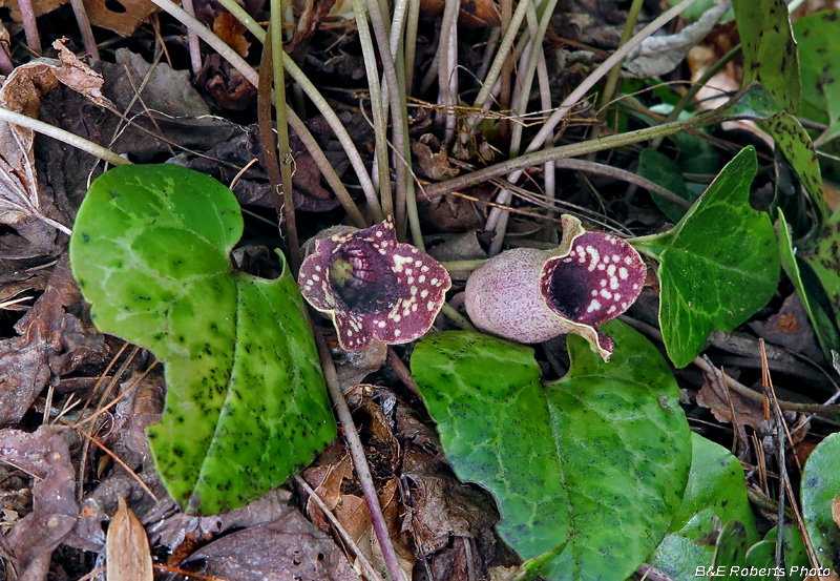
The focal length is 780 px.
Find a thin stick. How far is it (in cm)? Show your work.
Position in the image: (568, 152)
Endpoints: (423, 188), (721, 112)
Size in pixels = sqrt((721 - 423)^2 + (188 - 112)^2) = 308 px
Actual size ≈ 7.9 cm
Distance = focal length * actual size / size in pixels = 780 * 7.9 / 308 = 20.0 cm
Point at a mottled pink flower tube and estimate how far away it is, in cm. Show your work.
Position in the image: (558, 289)
Endpoints: (467, 308), (644, 270)
Size in pixels = sqrt((644 - 467)^2 + (308 - 270)^2) = 181 px
Actual size ≈ 4.2 cm
Distance = focal length * actual size / size in pixels = 780 * 4.2 / 181 = 18.1 cm
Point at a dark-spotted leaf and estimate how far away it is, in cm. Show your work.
Position in the image: (203, 332)
Endpoints: (124, 168), (275, 483)
Size in pixels = sqrt((275 - 124)^2 + (483 - 168)^2) = 349 px
Actual size ≈ 7.1 cm
Distance = focal length * actual size / size in pixels = 780 * 7.1 / 349 = 15.9 cm
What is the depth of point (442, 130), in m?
0.215
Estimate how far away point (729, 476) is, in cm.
19.1
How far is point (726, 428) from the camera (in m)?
0.209
